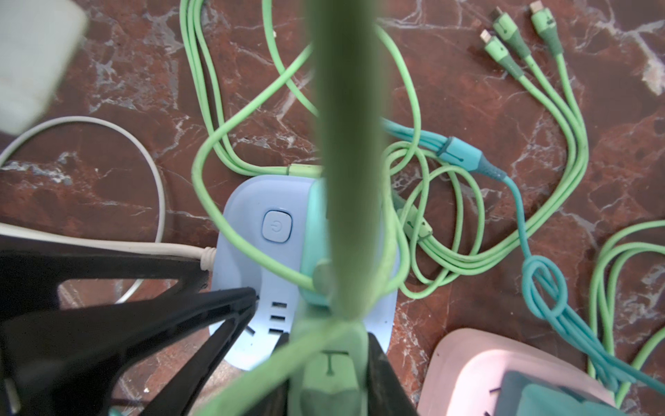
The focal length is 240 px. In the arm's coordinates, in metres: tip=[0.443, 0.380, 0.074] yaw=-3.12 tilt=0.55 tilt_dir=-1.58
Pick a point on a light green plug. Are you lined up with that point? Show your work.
Light green plug: at (543, 20)
Going straight down, the gripper lands at: (321, 343)
Gap right in the image ~ 0.156 m
Gap up in the image ~ 0.178 m
Image right, in the arm's axes = (cos(yaw), sin(yaw)) = (cos(-3.12), sin(-3.12)) = (-1.000, -0.022)
Image up, in the arm's axes = (-sin(yaw), cos(yaw)) = (0.022, -1.000)
Move = gap right * image right + gap up * image up = 0.156 * (-1.000, -0.022) + 0.178 * (0.022, -1.000) = (-0.152, -0.181) m
Target = tip + move = (0.443, 0.380) + (-0.152, -0.181) = (0.291, 0.199) m
Distance to move = sqrt((-0.152)**2 + (-0.181)**2) = 0.236 m
Lined up (within 0.02 m)? 0.236 >= 0.02, so no
